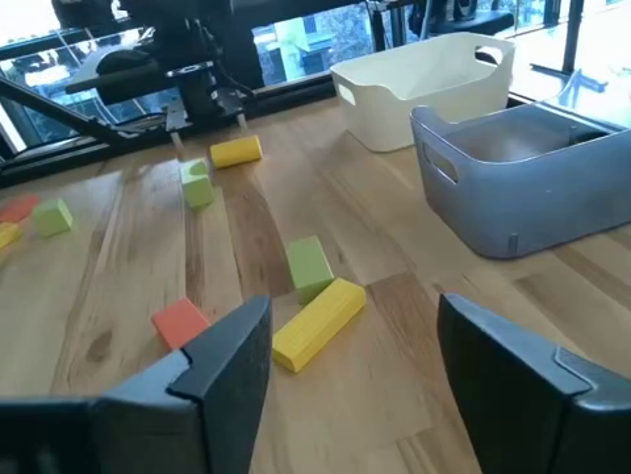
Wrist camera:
If you push the red block located at column 182, row 323 toward the centre of the photo, on which side of it are you, right or left? left
To avoid crossing, the arm entering from the image's right edge should take which object, the red block located at column 182, row 323 or the yellow block located at column 325, row 316? the yellow block
